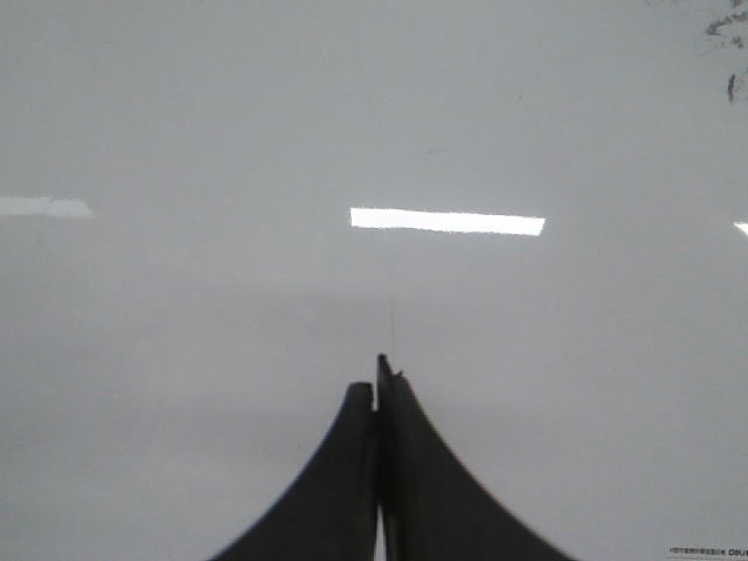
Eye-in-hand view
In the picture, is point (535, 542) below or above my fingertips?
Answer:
Below
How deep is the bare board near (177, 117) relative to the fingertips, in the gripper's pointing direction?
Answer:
Around 228 mm
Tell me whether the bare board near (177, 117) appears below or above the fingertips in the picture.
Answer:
Above
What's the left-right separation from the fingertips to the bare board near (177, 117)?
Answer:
111 mm left
